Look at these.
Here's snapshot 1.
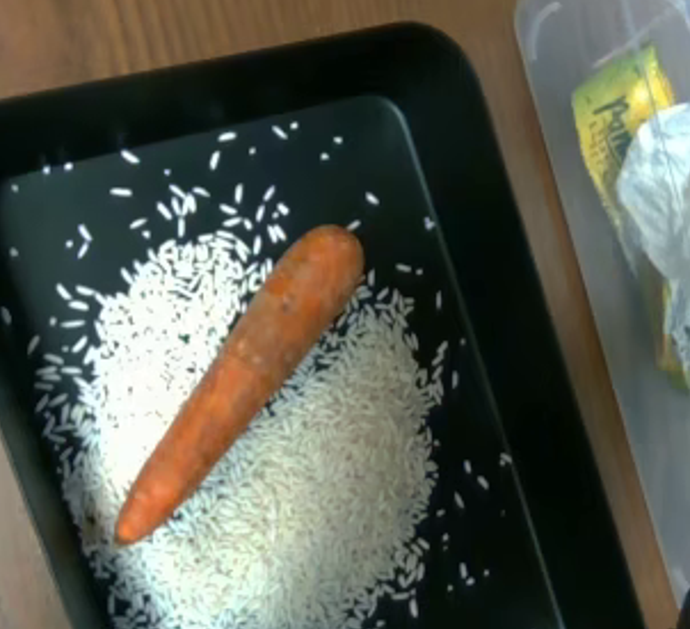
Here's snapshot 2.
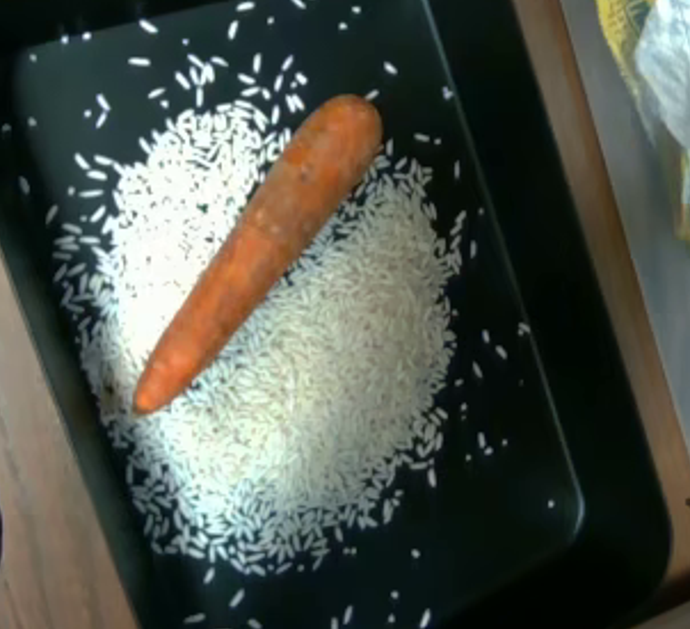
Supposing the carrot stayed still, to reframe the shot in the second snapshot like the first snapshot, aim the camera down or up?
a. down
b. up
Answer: b
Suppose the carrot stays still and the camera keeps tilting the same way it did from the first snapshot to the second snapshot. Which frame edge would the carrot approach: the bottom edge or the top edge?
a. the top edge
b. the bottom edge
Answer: a
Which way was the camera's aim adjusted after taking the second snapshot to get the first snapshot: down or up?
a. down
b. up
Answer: b
